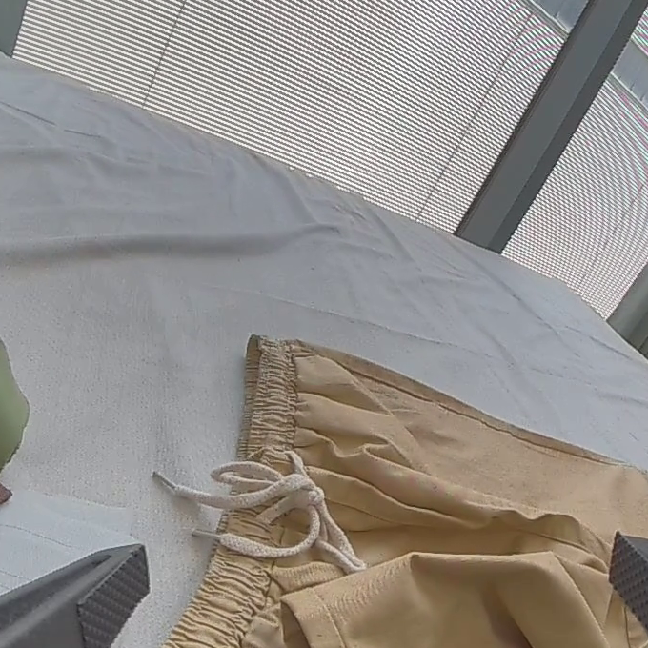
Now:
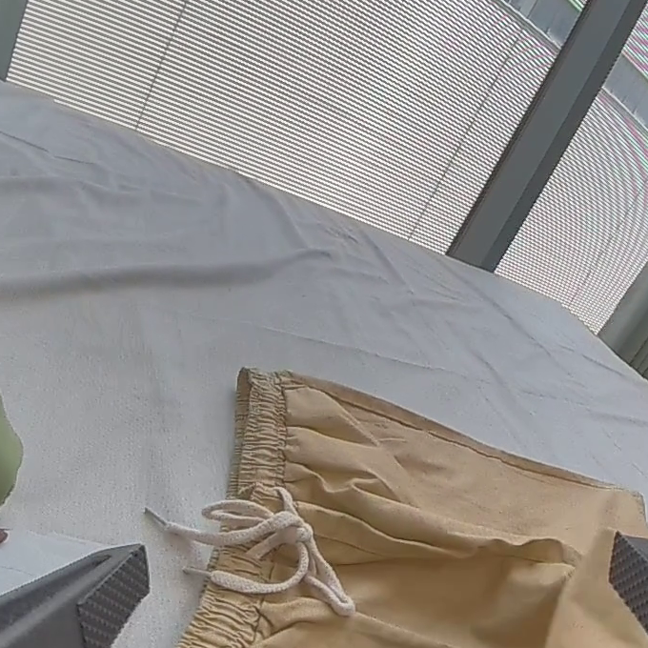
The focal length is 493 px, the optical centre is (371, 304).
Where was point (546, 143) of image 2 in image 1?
[555, 125]
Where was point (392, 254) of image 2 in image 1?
[400, 233]
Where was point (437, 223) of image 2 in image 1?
[443, 207]
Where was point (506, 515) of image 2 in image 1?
[517, 487]
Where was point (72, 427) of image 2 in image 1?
[80, 390]
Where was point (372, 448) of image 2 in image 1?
[383, 415]
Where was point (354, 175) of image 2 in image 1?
[361, 154]
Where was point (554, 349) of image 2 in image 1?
[562, 329]
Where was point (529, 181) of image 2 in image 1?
[538, 163]
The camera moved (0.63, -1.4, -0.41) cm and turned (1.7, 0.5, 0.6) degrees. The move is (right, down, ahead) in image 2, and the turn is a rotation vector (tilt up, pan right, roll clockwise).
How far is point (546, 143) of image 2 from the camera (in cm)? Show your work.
Same point in image 1: (555, 125)
Lens distortion: too large to triangulate
Estimated depth ≈ 133.0 cm
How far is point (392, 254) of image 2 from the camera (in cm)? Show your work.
Same point in image 1: (400, 233)
Lens distortion: small
Corrected for the turn = (400, 233) rotated by (-1.7, -0.5, -0.6) degrees = (395, 248)
Shift in y = 248 - 254 = -6 px, too small to triangulate
Estimated depth ≈ 103.0 cm
